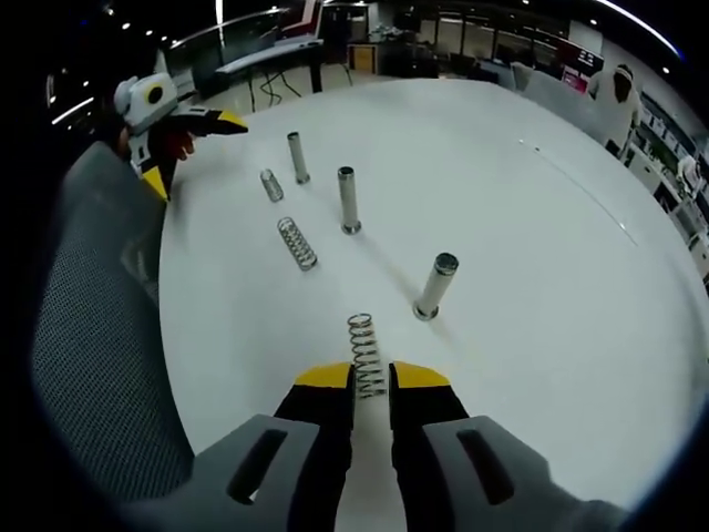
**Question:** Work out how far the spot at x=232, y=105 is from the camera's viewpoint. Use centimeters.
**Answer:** 261.2 centimeters

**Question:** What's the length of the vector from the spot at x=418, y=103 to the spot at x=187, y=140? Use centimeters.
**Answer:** 44.6 centimeters

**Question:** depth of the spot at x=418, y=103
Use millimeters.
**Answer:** 414 millimeters

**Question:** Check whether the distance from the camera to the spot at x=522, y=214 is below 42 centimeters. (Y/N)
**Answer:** Y

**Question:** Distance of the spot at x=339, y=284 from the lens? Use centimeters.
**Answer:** 16.9 centimeters

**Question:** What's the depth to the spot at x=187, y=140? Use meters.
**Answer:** 0.230 meters

